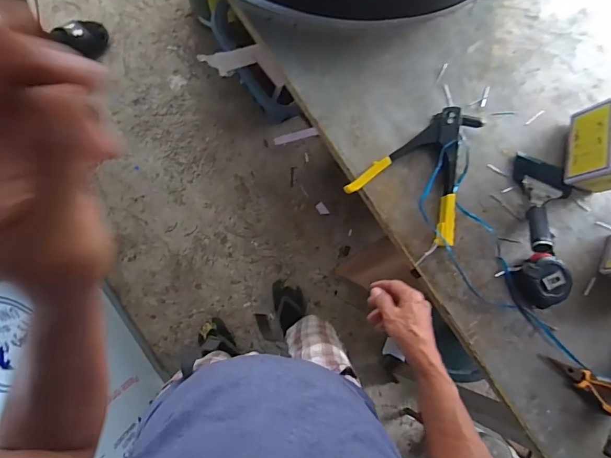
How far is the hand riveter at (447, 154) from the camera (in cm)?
68.3
